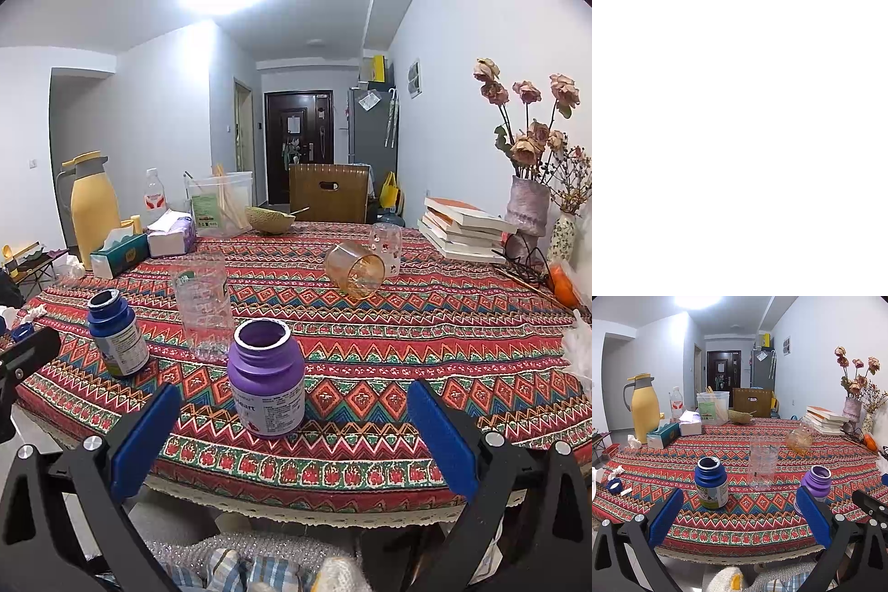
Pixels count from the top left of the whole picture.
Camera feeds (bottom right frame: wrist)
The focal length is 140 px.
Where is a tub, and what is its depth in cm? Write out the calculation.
Location: (713, 407)
Opposite edges: (698, 407), (728, 408)
Span in pixels = sqrt((728 - 698)^2 + (408 - 407)^2) = 30 px
Physical span ≈ 16.2 cm
Depth = focal length * physical span / span in pixels = 140 * 16.2 / 30 = 75.6 cm
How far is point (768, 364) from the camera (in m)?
2.630
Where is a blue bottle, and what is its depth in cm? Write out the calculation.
Location: (710, 483)
Opposite edges: (695, 484), (727, 481)
Span in pixels = sqrt((727 - 695)^2 + (484 - 481)^2) = 32 px
Physical span ≈ 5.8 cm
Depth = focal length * physical span / span in pixels = 140 * 5.8 / 32 = 25.4 cm
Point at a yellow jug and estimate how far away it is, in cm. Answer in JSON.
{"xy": [643, 407], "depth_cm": 47.1}
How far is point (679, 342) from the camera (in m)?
1.905
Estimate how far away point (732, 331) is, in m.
3.154
